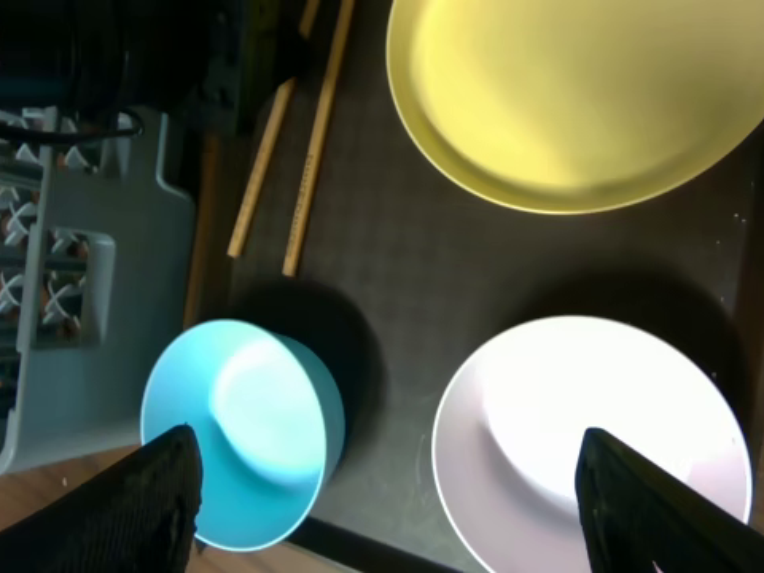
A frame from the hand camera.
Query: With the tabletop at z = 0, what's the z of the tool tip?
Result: Approximately 7.1 in.
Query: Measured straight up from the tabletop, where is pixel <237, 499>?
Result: Approximately 0.8 in.
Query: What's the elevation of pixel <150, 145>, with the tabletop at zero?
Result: Approximately 1.6 in.
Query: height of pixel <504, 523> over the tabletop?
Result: Approximately 0.9 in.
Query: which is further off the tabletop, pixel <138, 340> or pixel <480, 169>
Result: Pixel <138, 340>.
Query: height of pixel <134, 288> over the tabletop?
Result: Approximately 1.5 in.
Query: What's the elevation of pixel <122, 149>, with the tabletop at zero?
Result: Approximately 2.2 in.
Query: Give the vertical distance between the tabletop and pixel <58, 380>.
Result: Approximately 3.1 in.
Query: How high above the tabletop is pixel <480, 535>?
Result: Approximately 1.4 in.
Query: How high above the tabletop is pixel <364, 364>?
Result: Approximately 0.0 in.
